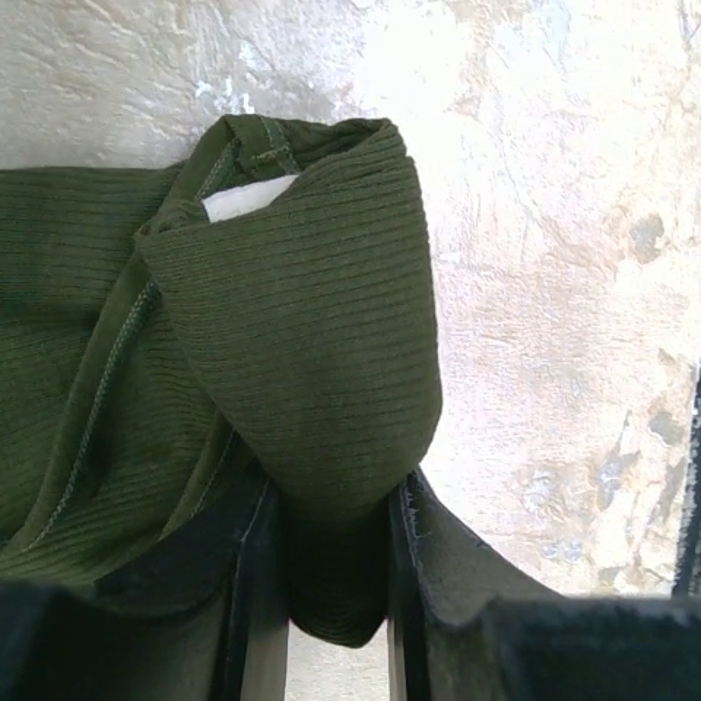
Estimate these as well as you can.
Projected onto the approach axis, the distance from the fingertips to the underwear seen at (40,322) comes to 7 mm.
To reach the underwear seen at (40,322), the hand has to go left.
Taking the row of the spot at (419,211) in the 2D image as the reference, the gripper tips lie below it.
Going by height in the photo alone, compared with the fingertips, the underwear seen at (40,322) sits higher.
